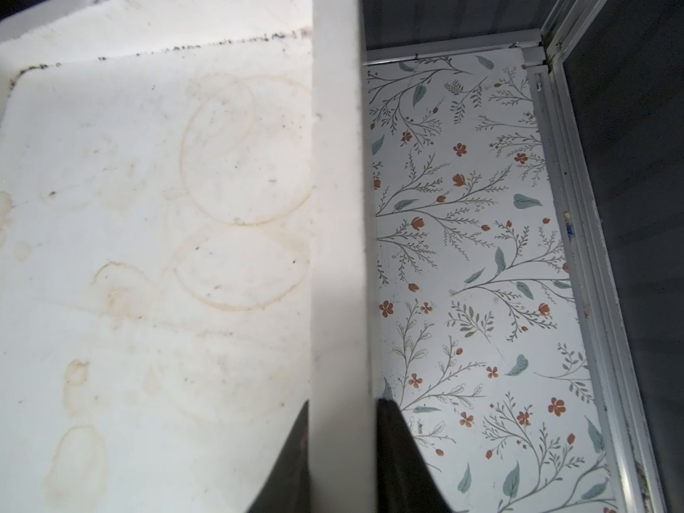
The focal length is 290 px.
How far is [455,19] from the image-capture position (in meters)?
0.406

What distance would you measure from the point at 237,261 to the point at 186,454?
0.066 meters

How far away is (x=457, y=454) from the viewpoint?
30.1 centimetres

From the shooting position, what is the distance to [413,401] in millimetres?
317

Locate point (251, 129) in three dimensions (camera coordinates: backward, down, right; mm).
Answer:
(-121, -49, -38)

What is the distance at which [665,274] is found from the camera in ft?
0.934

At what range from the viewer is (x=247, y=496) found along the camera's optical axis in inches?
3.92

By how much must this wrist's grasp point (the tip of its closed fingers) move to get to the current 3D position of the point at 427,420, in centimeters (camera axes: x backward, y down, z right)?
(-21.6, 11.7, 8.9)

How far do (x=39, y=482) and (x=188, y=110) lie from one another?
145 mm

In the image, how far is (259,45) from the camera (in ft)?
0.420

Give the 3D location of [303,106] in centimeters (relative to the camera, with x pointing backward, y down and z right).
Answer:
(-12.1, -5.9, -1.6)

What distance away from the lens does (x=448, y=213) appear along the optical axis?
0.354 metres

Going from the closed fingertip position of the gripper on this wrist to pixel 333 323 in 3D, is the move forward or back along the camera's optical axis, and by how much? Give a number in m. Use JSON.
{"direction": "back", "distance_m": 0.017}

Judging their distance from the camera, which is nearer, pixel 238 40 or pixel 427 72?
pixel 238 40

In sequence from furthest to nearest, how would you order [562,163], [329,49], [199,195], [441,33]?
[441,33], [562,163], [199,195], [329,49]

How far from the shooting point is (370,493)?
0.065 meters

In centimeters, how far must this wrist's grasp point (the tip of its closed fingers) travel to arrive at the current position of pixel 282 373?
3.0

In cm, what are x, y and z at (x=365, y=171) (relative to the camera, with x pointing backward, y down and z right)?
(-8.7, -2.4, 0.7)

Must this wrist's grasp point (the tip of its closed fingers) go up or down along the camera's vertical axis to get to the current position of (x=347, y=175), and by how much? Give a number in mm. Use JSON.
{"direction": "up", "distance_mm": 72}

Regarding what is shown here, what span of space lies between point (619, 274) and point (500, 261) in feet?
0.512

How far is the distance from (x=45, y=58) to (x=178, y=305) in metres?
0.135

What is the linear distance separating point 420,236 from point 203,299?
11.26 inches

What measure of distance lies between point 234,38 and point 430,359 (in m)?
0.316

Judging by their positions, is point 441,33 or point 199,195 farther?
point 441,33

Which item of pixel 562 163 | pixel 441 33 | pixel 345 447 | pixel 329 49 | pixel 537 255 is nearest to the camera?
pixel 345 447

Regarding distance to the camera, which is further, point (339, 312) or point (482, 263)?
point (482, 263)

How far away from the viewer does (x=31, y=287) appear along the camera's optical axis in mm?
125
